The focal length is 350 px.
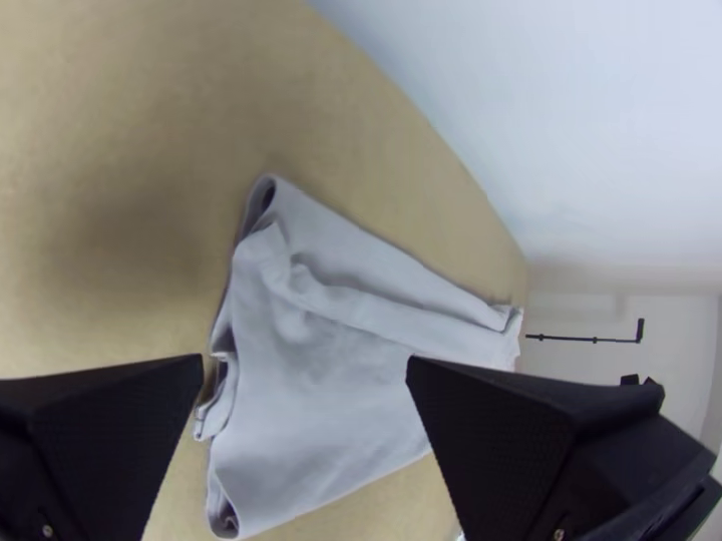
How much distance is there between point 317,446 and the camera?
0.679ft

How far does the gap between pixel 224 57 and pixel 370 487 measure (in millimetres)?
341

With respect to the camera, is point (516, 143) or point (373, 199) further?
point (516, 143)

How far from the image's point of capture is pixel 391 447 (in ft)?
0.928

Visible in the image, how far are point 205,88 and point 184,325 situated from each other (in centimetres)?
11.5

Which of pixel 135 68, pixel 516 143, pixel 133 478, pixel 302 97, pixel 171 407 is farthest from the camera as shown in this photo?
pixel 516 143

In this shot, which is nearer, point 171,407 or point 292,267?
point 171,407

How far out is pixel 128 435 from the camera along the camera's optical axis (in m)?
0.055

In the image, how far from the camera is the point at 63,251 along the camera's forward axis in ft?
0.305

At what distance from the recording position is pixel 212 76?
0.142 metres

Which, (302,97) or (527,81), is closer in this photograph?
(302,97)

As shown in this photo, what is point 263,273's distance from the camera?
0.164m

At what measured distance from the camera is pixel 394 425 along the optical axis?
11.18 inches

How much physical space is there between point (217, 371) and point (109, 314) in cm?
5.9

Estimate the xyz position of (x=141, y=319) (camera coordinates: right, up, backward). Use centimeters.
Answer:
(-8.9, -2.0, -12.1)

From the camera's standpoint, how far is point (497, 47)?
24.8 centimetres

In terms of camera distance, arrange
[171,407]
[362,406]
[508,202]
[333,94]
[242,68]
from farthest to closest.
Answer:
[508,202]
[362,406]
[333,94]
[242,68]
[171,407]

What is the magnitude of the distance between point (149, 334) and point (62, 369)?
42 millimetres

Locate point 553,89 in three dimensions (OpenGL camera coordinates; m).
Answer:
(0.210, 0.186, -0.286)

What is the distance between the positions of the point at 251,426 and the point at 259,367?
3.6 cm

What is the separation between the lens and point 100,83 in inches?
3.82

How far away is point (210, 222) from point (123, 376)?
0.102 metres

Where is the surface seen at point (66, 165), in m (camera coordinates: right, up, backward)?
(-0.109, 0.041, -0.091)
